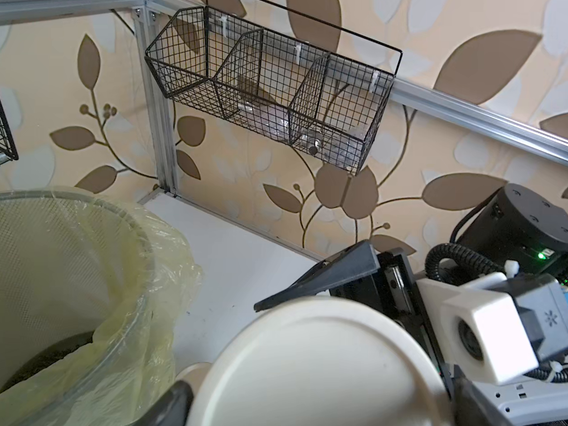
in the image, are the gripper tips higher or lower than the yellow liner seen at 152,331 Lower.
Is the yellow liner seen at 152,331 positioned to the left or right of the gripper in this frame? Left.
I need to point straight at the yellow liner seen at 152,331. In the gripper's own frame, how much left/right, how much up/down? Left: 162 mm, down: 126 mm.
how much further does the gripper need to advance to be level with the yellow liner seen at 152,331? 152 mm.
